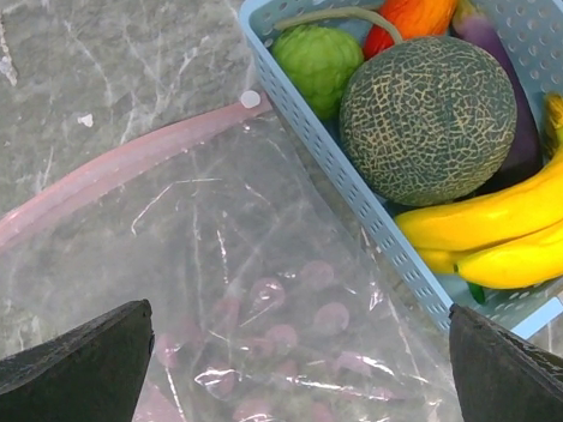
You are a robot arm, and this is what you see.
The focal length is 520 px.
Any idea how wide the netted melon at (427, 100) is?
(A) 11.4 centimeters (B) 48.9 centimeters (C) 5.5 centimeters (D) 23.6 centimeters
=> A
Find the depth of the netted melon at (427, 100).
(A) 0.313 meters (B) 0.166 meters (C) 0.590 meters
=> A
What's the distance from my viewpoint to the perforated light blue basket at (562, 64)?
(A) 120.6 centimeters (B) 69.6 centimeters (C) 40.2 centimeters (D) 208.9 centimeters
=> C
